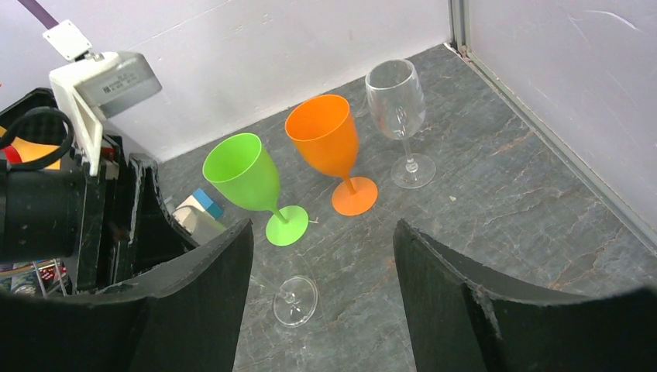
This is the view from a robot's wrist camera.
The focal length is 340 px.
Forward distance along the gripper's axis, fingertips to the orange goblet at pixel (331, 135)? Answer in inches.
8.1 in

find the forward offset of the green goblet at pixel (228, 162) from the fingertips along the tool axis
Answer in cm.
23.1 cm

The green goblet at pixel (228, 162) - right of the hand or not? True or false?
false

